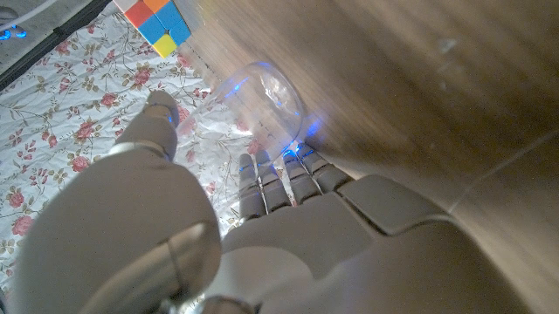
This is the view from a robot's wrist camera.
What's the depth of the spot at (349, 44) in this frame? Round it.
7 cm
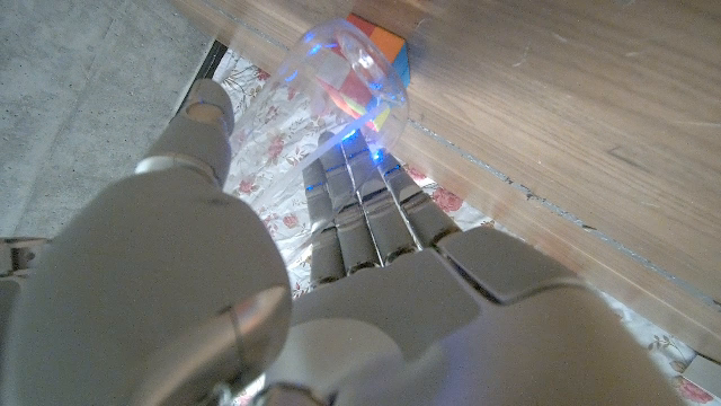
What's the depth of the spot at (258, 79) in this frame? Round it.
70 cm
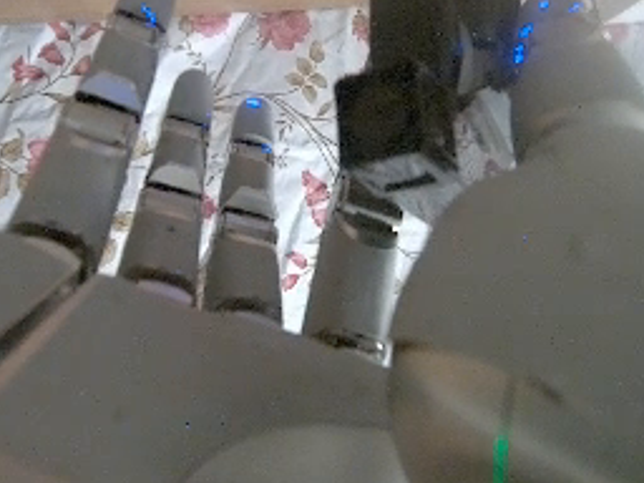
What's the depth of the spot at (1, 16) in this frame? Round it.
50 cm
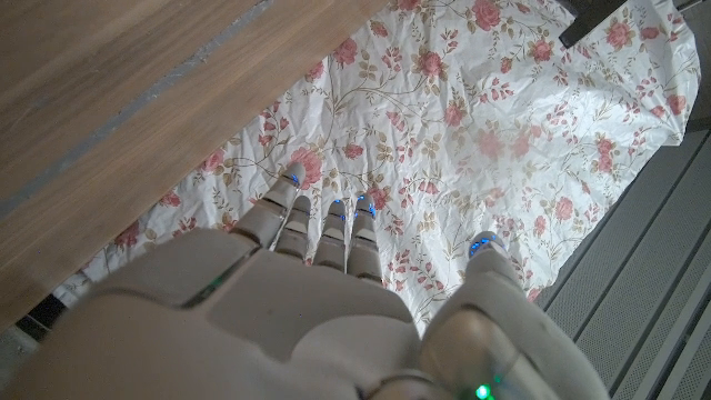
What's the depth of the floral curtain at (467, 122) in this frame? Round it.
62 cm
